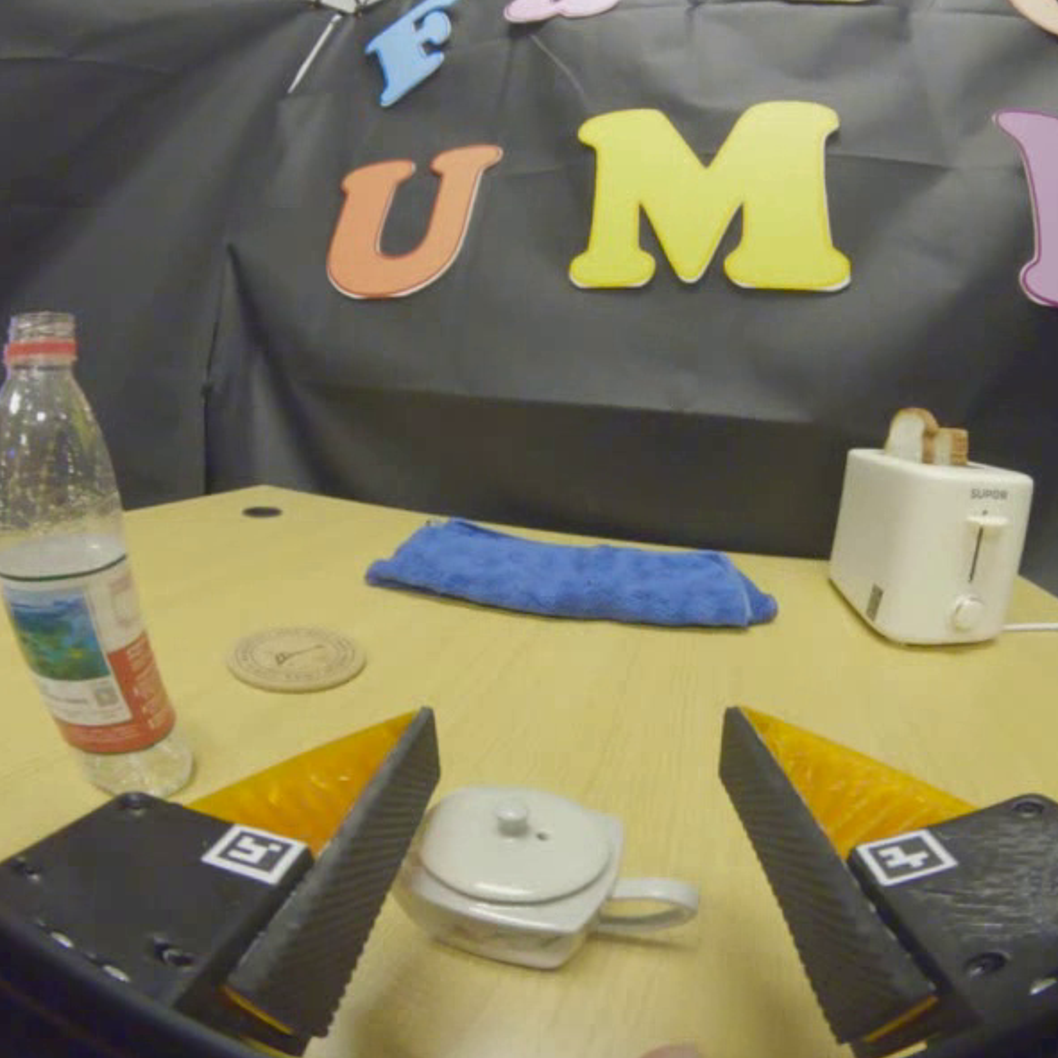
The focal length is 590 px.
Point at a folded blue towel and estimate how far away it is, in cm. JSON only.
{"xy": [570, 573], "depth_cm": 51.5}
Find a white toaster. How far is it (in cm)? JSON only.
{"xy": [930, 545], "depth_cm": 40.3}
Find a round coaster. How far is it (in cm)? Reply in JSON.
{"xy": [298, 659], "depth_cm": 33.3}
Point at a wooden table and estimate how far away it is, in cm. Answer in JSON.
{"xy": [602, 736], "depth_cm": 28.9}
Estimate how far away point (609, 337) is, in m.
0.761
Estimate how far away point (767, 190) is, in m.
0.630
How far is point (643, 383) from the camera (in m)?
0.749
